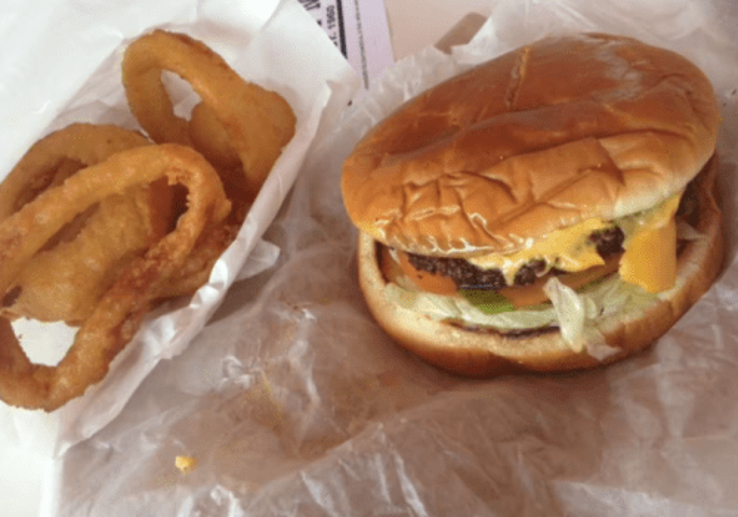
Prompt: How far does the camera sit from the shredded lettuce? Reply in plain English.
Response: Its depth is about 11.8 in.

Prompt: the depth at the cheeseburger? Reply in plain English.
Response: About 10.6 in.

Prompt: The burger bottom bun at (x=550, y=343) — depth? Reply in plain English.
Response: Looks like 11.9 in.

Prompt: Give me the range from the camera to the onion ring at (x=219, y=111). Reply in plain English.
Response: 13.1 in, roughly.

Prompt: Of the two, point (x=222, y=84) and the melted cheese slice at (x=584, y=254), which is closest to the camera? Reply in plain English.
Response: The melted cheese slice at (x=584, y=254) is nearer.

Prompt: how far between the onion ring at (x=219, y=111) and the cheeseburger at (x=540, y=206)
Reply in plain English.
Response: 4.7 in

